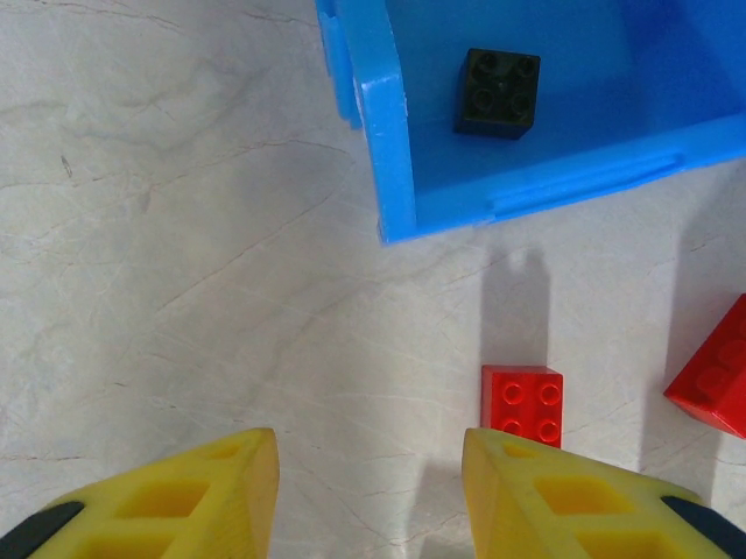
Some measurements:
Question: Going by the picture alone, is the black lego near (498, 92) up or down from the red lego near (521, 403)? One word.
Answer: up

Question: Is the black lego near (498, 92) over 1.6 cm across?
Answer: yes

